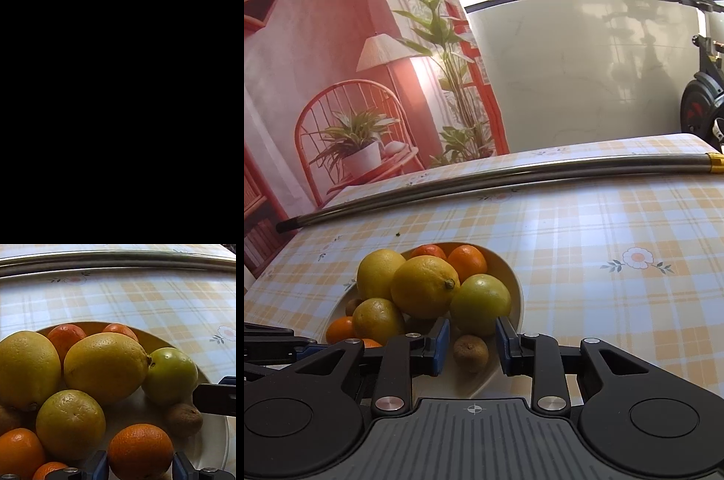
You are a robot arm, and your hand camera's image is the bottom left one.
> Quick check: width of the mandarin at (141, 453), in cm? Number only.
3.5
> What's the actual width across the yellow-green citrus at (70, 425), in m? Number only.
0.043
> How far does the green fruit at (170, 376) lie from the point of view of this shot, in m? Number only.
0.213
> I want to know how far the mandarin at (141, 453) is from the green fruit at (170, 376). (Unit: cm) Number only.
9.1
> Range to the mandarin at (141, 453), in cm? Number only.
13.6
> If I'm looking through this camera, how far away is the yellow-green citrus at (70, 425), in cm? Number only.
16.0
